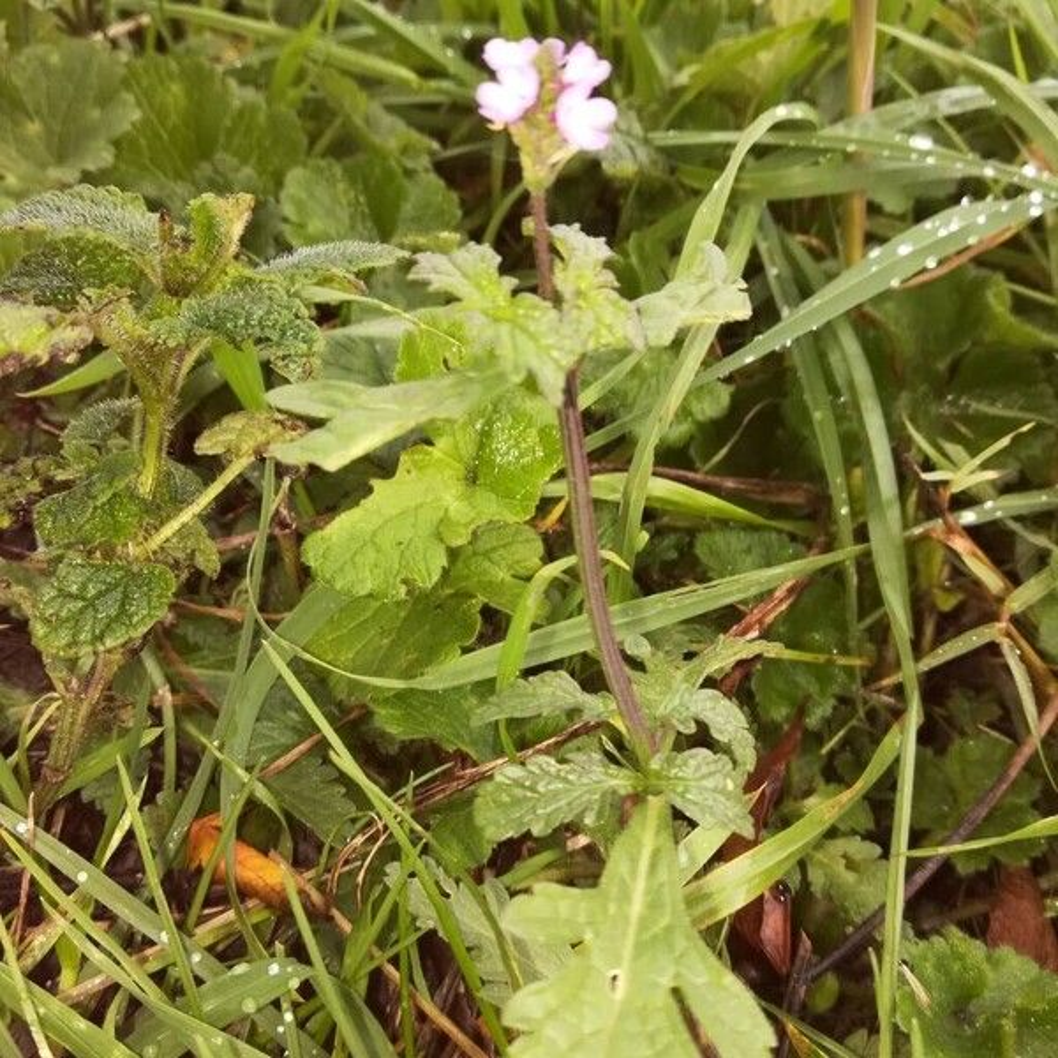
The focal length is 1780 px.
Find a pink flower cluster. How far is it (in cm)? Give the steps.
Position in the image: (526, 89)
Edge pixels: (485, 64), (616, 115)
Apparent size = sqrt((616 - 485)^2 + (115 - 64)^2) = 141 px
Actual size: about 1.1 cm
Distance from the camera = focal length * actual size / apparent size = 1780 * 1.1 / 141 = 13.9 cm
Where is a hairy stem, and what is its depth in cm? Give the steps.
Position in the image: (588, 521)
Edge pixels: (529, 198), (640, 759)
Apparent size = sqrt((640 - 529)^2 + (759 - 198)^2) = 572 px
Actual size: about 5.2 cm
Distance from the camera = focal length * actual size / apparent size = 1780 * 5.2 / 572 = 16.2 cm
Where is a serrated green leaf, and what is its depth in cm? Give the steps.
Position in the image: (438, 503)
Edge pixels: (323, 581), (549, 425)
Apparent size = sqrt((549 - 323)^2 + (581 - 425)^2) = 275 px
Actual size: about 3.0 cm
Distance from the camera = focal length * actual size / apparent size = 1780 * 3.0 / 275 = 19.4 cm
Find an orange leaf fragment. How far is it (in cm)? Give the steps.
Position in the image: (245, 863)
Edge pixels: (189, 829), (286, 900)
Apparent size = sqrt((286 - 189)^2 + (900 - 829)^2) = 120 px
Actual size: about 1.4 cm
Distance from the camera = focal length * actual size / apparent size = 1780 * 1.4 / 120 = 20.8 cm
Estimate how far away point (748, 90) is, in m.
0.251
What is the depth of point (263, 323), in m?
0.170
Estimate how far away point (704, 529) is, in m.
0.224
